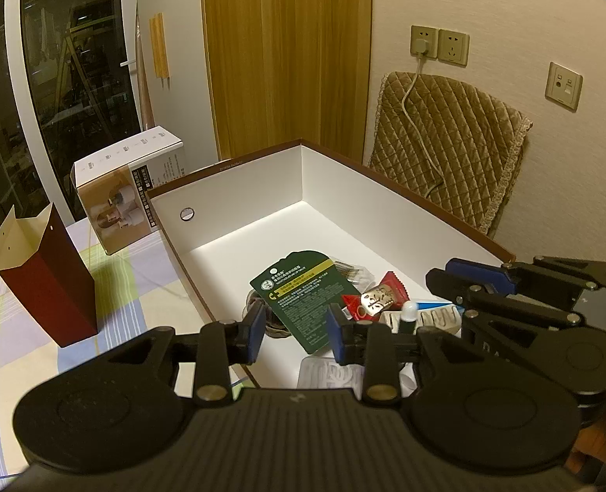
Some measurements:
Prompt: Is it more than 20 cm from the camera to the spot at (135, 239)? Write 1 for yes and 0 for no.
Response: 1

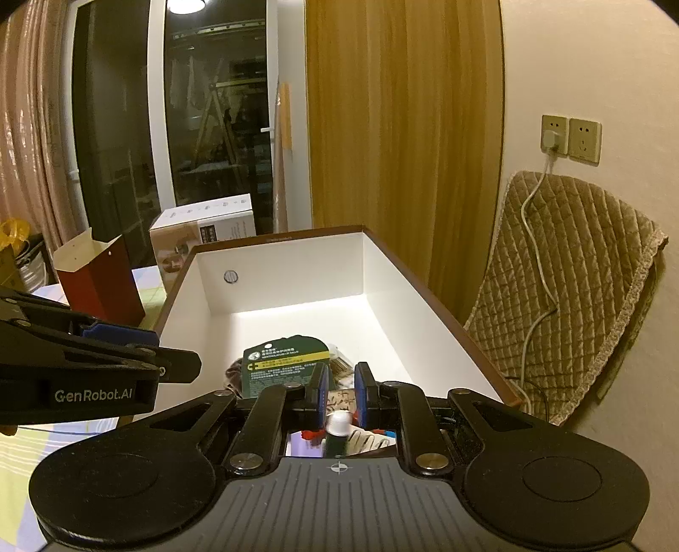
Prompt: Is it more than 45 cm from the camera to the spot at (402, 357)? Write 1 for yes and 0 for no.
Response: 0

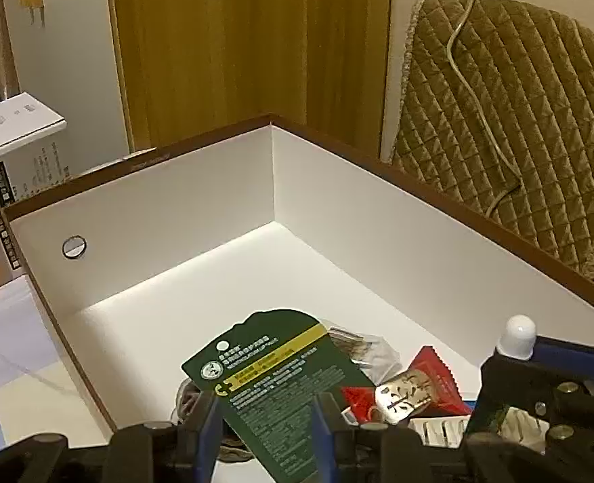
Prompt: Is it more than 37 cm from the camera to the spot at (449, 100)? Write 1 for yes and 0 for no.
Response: 1

